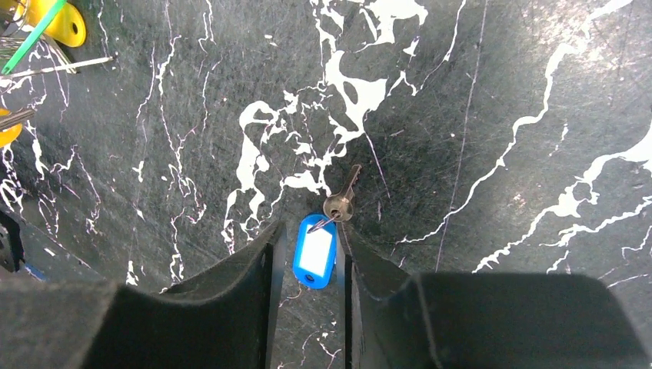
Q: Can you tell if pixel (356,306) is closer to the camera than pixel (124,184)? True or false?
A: True
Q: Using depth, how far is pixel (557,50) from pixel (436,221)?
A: About 7.6cm
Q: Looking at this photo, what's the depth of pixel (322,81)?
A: About 14.1cm
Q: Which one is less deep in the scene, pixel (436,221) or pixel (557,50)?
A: Pixel (557,50)
